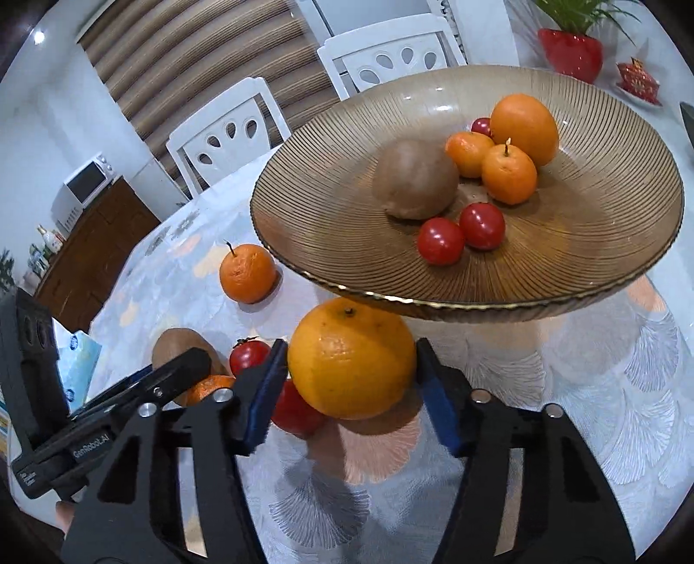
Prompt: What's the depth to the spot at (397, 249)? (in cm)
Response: Maybe 16.5 centimetres.

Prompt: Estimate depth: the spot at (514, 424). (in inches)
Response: The depth is 2.5 inches.

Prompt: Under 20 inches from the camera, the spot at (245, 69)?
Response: no

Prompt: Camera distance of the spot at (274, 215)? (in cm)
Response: It's 14.9 centimetres away.

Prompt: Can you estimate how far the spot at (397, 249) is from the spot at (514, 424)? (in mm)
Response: Around 123 millimetres.

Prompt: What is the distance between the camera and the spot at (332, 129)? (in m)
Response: Roughly 0.211 metres.

